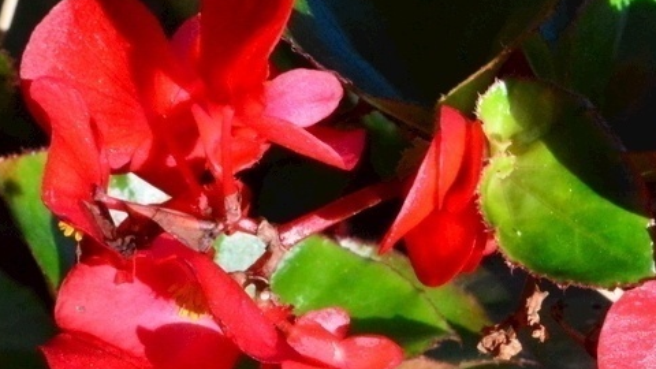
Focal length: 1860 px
- Roughly how long would you say the pair of petals at <444, 204> is?
- 0.017 meters.
- How far off is the red flower at <174, 93> from whoever took this picture?
Options: 0.194 meters | 1.094 meters | 0.615 meters | 0.345 meters
- 0.194 meters
- Straight-line distance, the red flower at <174, 93> to the flower cluster at <201, 330>?
- 0.025 meters.
